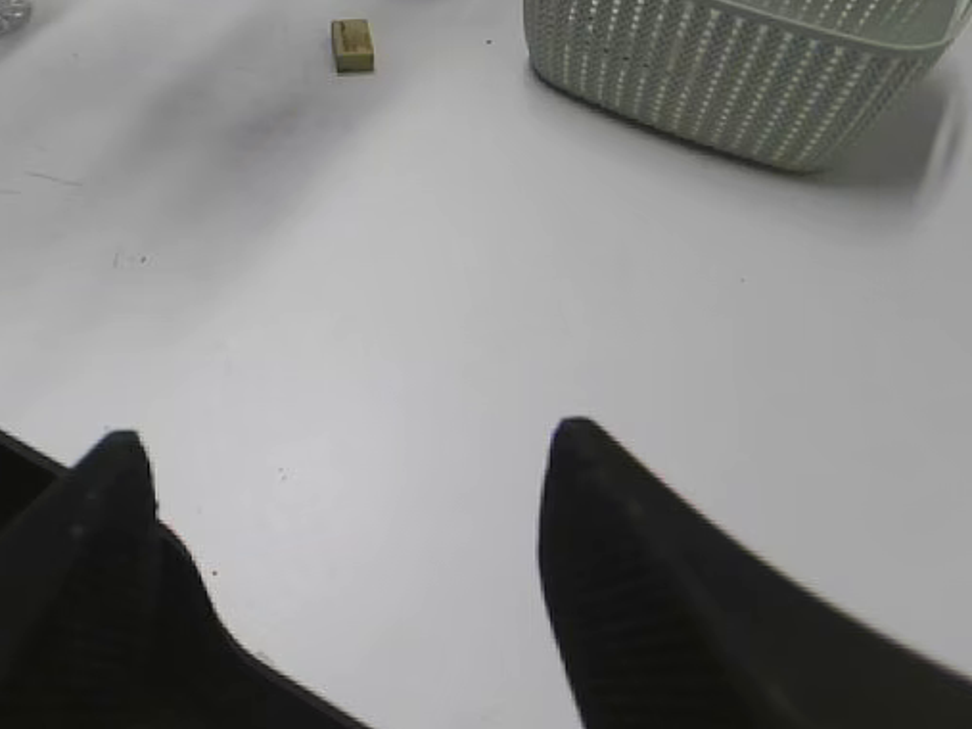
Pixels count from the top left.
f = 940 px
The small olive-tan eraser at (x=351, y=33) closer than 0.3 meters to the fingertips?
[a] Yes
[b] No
b
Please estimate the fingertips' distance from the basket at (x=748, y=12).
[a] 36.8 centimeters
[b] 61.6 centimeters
a
